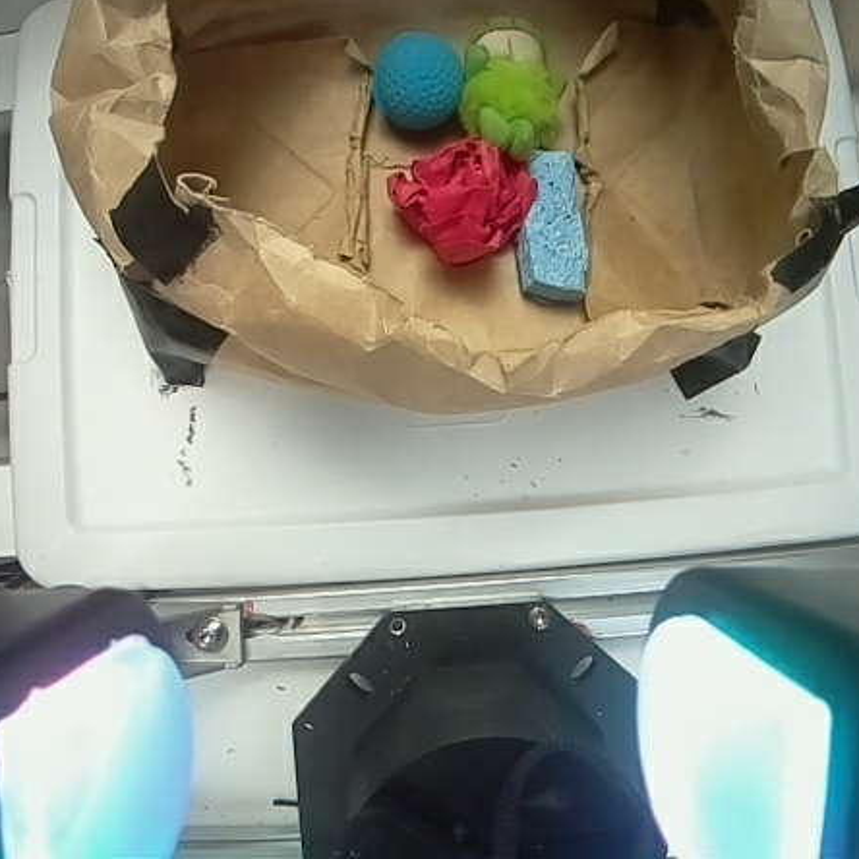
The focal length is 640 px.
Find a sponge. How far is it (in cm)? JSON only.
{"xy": [552, 254], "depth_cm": 27.6}
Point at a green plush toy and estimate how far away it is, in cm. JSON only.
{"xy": [509, 103], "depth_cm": 26.5}
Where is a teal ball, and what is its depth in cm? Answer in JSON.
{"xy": [418, 74], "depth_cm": 26.8}
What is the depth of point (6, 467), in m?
0.297
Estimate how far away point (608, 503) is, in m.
0.283
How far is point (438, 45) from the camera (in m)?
0.272
